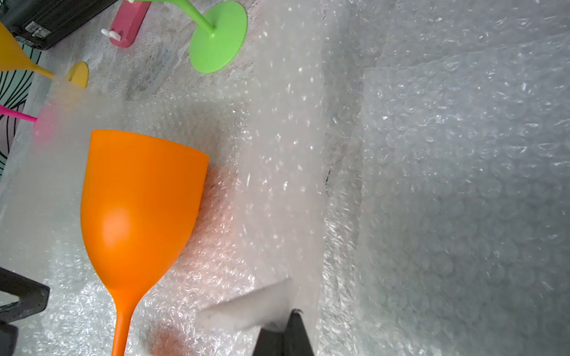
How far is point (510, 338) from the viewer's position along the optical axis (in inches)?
4.91

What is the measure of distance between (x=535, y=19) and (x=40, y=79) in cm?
64.7

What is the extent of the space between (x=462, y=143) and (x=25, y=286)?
0.30 meters

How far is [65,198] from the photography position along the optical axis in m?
0.31

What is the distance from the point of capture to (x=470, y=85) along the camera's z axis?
153 millimetres

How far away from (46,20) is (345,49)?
50.2 cm

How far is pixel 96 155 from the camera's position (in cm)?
17.0

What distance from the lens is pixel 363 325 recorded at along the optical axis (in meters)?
0.15

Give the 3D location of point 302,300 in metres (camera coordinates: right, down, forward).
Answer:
(0.011, 0.073, 0.163)

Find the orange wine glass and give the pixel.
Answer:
(141, 211)

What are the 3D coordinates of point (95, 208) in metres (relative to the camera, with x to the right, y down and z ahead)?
(-0.128, 0.019, 0.168)

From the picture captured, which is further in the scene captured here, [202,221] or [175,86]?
[175,86]

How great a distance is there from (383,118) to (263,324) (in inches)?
5.40

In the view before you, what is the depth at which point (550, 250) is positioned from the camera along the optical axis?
0.12m

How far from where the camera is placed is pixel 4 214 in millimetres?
378

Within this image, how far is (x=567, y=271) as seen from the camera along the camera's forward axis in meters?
0.12

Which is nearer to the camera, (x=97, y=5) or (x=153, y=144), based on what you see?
(x=153, y=144)

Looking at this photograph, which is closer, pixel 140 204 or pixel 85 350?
pixel 140 204
